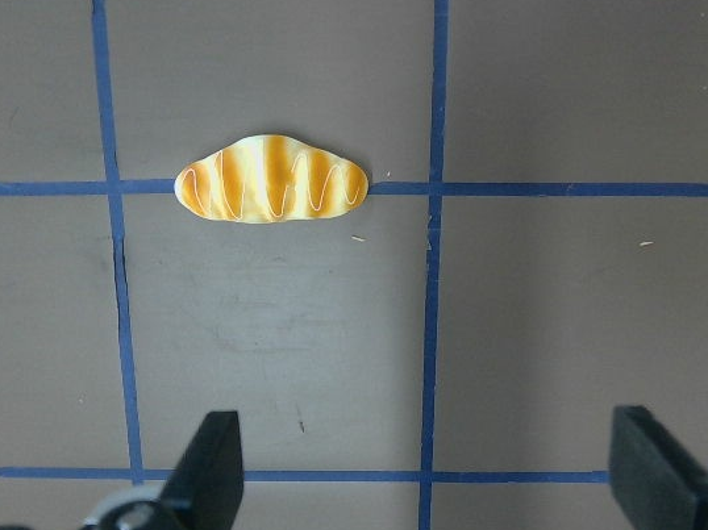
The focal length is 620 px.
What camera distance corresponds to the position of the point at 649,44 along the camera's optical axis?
16.87 inches

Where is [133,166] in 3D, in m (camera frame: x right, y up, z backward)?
(-0.163, 0.073, -0.465)

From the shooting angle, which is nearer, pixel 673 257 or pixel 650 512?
pixel 650 512

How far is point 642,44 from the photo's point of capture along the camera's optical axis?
0.429 metres

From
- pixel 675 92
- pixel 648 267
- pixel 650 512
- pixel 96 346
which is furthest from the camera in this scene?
pixel 96 346

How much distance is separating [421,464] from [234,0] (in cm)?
38.5

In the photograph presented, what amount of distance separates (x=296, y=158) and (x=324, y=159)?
0.063 feet

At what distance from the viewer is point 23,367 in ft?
1.656

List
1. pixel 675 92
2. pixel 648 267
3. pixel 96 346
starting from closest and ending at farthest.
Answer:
pixel 675 92, pixel 648 267, pixel 96 346

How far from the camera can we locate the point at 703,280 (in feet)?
1.521

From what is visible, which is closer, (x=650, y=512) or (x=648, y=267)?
(x=650, y=512)

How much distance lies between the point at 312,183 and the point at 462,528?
320mm

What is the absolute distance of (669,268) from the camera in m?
0.463

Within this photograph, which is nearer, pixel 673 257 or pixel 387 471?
pixel 673 257

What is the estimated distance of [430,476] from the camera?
51.1 cm

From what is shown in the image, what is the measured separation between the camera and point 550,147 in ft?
1.469

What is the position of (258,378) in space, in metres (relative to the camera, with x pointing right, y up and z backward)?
(-0.076, -0.091, -0.498)

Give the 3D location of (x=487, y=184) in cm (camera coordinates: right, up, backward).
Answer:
(10.0, 6.0, -45.6)

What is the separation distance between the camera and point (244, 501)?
52.3cm

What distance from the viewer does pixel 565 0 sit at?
16.75 inches

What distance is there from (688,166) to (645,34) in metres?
0.101

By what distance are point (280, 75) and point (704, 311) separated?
0.369 metres

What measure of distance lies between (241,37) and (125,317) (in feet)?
0.758
